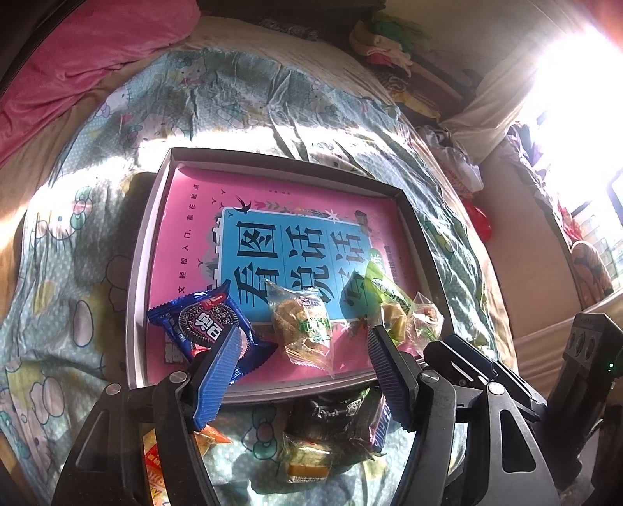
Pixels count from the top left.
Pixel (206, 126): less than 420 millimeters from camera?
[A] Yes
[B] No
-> A
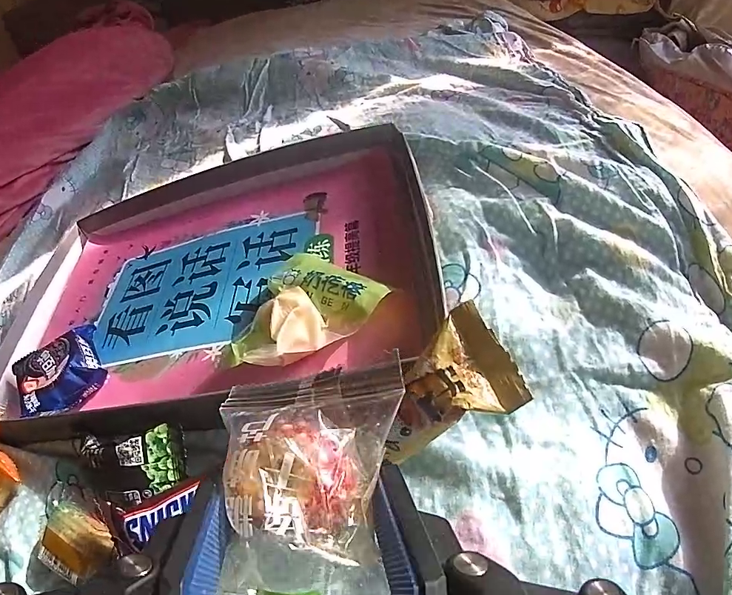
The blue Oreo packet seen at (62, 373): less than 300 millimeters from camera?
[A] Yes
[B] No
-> A
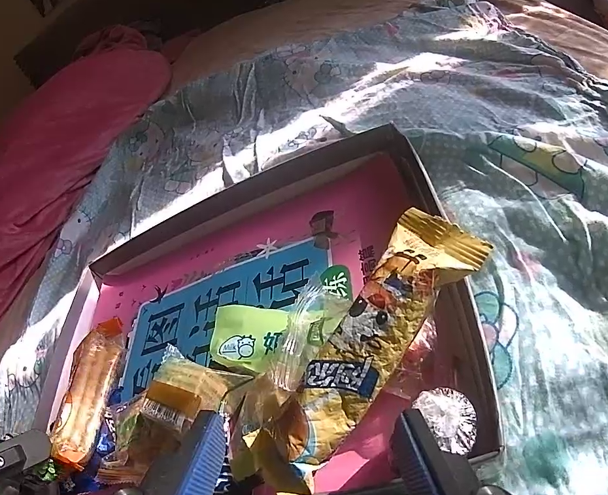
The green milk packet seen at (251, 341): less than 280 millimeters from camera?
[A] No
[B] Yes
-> B
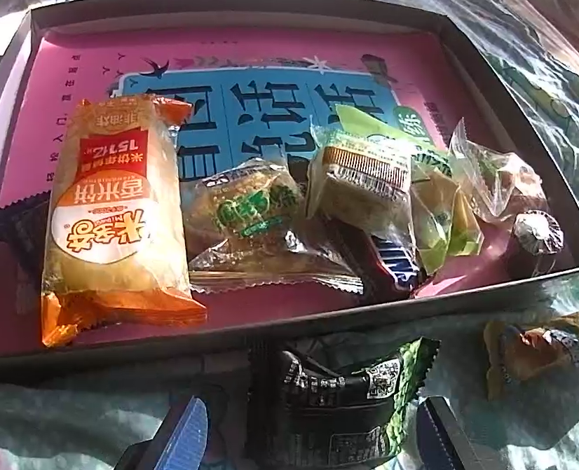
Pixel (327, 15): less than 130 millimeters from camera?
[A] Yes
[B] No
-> B
